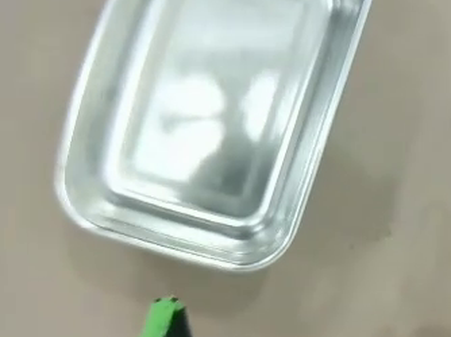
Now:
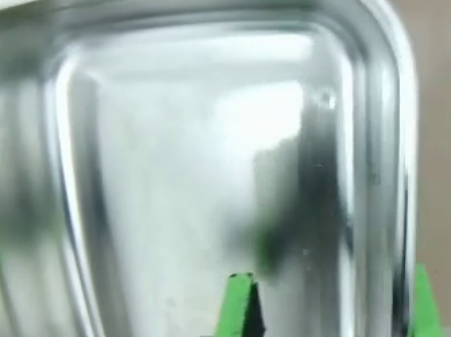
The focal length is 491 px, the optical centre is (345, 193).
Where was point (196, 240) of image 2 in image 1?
[227, 69]
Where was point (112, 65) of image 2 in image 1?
out of view
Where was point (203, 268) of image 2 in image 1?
[224, 87]
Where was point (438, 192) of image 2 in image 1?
[364, 85]
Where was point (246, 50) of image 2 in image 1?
out of view
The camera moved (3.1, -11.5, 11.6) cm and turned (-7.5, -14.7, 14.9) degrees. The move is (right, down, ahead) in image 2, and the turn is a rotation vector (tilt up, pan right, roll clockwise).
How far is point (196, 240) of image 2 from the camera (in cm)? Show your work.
Same point in image 1: (227, 69)
Lens distortion: too large to triangulate
Depth by eye ≈ 16.4 cm
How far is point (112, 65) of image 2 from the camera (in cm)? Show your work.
Same point in image 1: out of view, so can't triangulate
Depth by eye ≈ 14.8 cm
